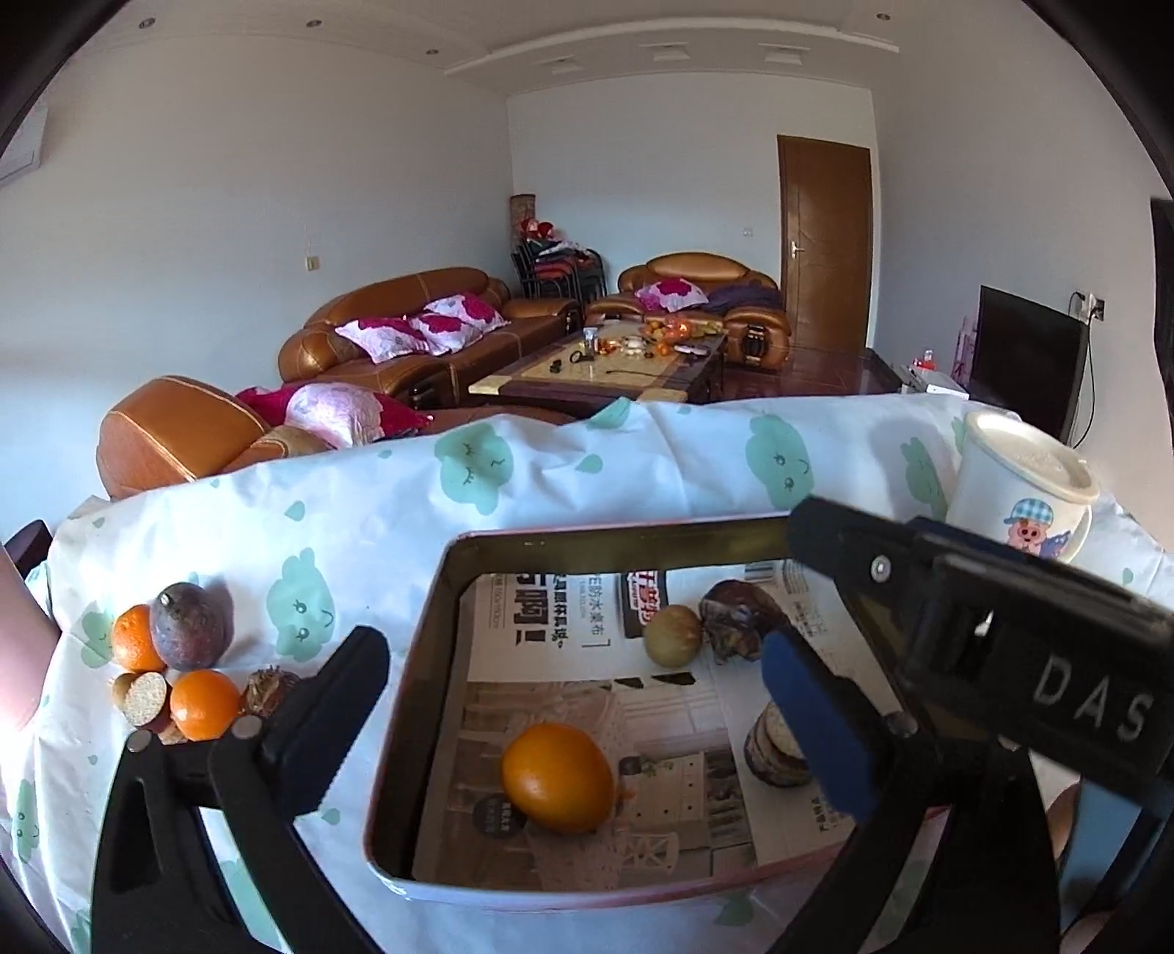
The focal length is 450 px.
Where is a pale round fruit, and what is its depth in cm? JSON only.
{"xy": [673, 633], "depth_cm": 17.7}
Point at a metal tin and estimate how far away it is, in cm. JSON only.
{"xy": [412, 734], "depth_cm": 13.1}
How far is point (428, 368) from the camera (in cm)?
201.8
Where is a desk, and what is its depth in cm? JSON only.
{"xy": [382, 529], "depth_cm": 22.2}
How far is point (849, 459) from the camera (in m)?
0.247
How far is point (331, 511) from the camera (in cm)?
22.4
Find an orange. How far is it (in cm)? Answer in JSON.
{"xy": [558, 776], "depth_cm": 11.8}
